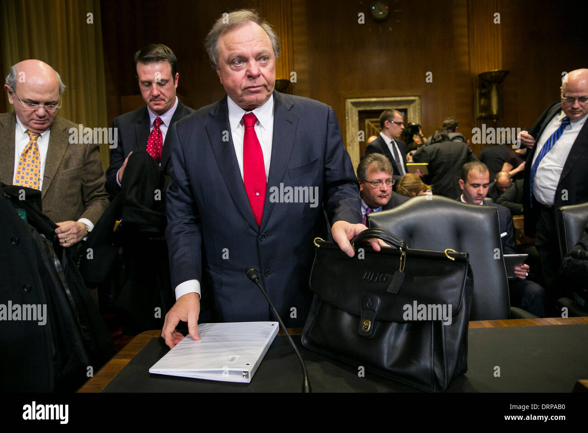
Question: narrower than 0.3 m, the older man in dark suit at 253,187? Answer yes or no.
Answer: no

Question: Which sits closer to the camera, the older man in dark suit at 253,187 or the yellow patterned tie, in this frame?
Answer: the older man in dark suit

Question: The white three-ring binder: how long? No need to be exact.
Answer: about 0.3 m

